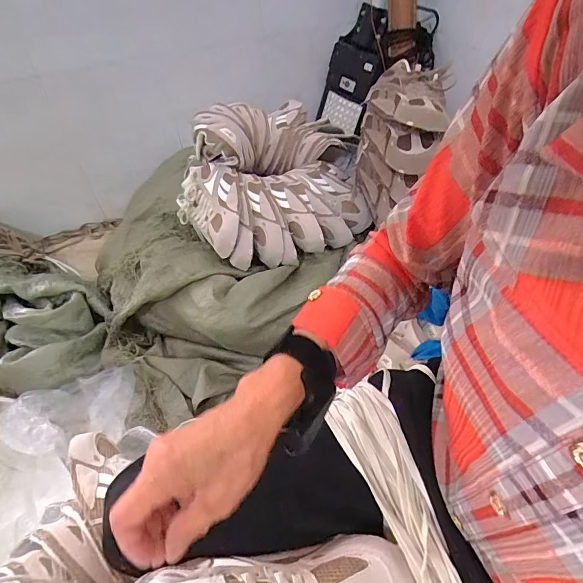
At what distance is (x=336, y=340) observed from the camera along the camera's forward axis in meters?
0.306

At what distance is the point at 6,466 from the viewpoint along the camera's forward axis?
0.766 metres

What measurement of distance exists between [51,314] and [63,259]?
15.94 inches

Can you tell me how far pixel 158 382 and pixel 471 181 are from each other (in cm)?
73.2

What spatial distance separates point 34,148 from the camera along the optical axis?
1216mm

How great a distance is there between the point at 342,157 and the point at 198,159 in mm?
416

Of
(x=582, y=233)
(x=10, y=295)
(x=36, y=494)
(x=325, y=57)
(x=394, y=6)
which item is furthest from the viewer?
(x=325, y=57)

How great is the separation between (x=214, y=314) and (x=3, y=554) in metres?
0.531

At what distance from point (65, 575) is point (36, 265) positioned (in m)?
0.858

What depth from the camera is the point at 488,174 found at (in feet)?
0.765

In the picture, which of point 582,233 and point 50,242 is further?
point 50,242

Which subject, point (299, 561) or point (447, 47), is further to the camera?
point (447, 47)

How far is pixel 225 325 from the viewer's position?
72.6cm

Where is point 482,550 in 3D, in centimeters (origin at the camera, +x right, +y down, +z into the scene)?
(13.2, 17.9, 27.1)

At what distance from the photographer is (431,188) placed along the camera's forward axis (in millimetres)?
285

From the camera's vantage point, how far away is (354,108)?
1.277 meters

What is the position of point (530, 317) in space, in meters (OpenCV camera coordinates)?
(0.110, 0.012, 0.180)

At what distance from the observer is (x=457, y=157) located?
25.6 cm

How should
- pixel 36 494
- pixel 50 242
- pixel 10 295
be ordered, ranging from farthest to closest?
1. pixel 50 242
2. pixel 10 295
3. pixel 36 494

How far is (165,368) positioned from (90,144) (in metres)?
0.818

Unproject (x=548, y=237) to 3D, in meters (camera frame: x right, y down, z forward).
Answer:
(0.113, -0.024, 0.173)

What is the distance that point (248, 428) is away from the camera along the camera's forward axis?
25.7 centimetres

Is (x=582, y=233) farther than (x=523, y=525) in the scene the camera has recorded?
No
